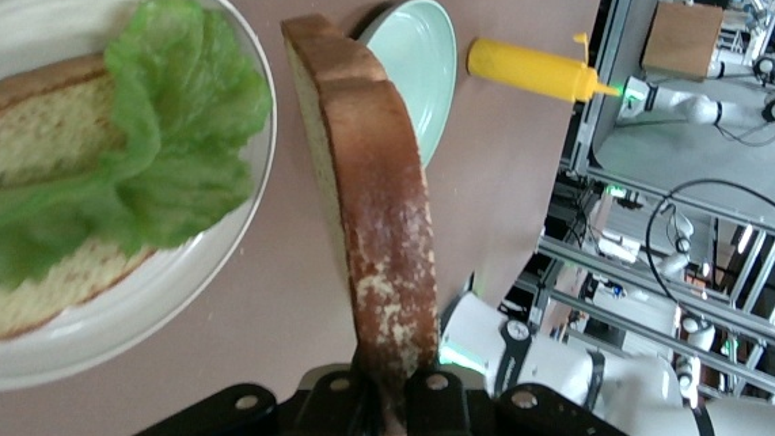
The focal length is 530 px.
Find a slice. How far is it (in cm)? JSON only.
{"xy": [354, 116], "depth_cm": 11.4}
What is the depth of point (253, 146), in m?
0.331
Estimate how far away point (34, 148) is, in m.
0.215
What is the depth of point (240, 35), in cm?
29.2
